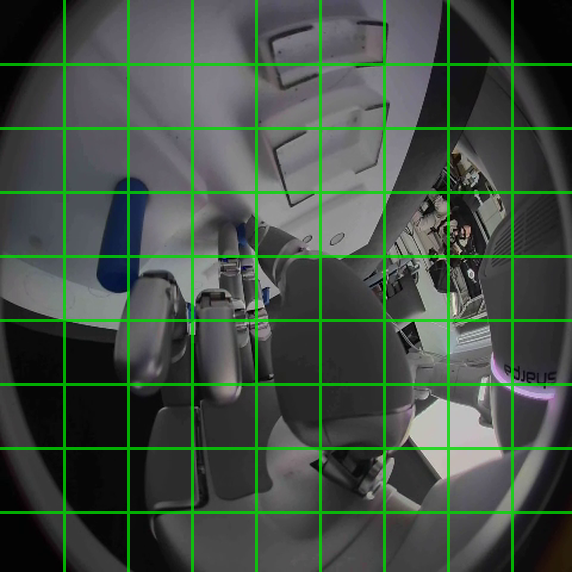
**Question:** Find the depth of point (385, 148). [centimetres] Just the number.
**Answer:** 10.3

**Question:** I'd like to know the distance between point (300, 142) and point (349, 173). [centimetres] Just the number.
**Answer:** 3.7

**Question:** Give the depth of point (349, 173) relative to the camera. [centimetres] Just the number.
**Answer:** 9.3

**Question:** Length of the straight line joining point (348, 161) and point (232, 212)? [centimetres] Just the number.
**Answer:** 8.8

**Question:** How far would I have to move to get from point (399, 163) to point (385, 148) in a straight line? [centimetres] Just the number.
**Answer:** 4.1

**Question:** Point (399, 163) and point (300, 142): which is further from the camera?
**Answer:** point (399, 163)

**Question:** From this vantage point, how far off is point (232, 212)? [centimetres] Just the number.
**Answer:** 11.1

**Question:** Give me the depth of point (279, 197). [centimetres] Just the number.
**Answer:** 11.6

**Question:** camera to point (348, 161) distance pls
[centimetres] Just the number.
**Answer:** 9.2

